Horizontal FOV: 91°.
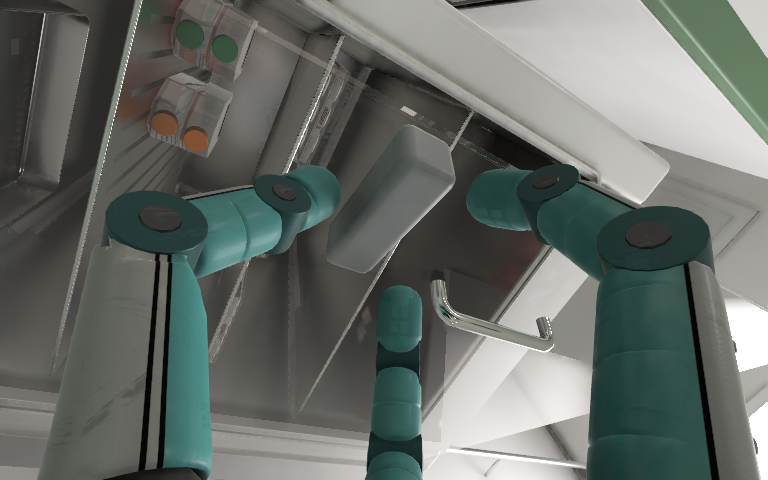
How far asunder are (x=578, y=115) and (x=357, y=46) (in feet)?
0.821

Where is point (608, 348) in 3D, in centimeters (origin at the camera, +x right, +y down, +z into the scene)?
(3.7, 1.8, 6.2)

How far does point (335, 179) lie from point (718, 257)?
1.444 m

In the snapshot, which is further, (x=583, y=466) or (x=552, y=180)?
(x=583, y=466)

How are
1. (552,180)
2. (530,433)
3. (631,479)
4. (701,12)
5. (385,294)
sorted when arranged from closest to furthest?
(631,479)
(552,180)
(385,294)
(701,12)
(530,433)

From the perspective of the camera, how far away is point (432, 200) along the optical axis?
119 mm

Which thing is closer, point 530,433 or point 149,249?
point 149,249

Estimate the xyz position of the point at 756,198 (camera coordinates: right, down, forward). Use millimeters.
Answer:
(1093, -122, 1104)

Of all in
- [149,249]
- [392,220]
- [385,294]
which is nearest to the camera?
[149,249]

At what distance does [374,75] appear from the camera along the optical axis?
2.793 ft

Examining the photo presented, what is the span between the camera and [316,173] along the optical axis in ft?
0.396

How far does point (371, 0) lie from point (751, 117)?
2.258ft

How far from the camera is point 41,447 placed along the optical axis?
643 millimetres

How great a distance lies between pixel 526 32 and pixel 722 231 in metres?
0.902

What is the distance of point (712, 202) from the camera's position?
1194 mm

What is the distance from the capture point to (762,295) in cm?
102.3

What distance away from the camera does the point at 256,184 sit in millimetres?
102

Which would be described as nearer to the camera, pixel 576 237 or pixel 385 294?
pixel 576 237

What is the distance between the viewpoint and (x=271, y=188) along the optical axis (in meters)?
0.104

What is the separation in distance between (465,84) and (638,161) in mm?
251

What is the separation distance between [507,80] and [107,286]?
0.387m

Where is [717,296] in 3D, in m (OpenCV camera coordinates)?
(0.054, 0.009, 0.060)

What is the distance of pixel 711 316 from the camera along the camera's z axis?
5.8cm
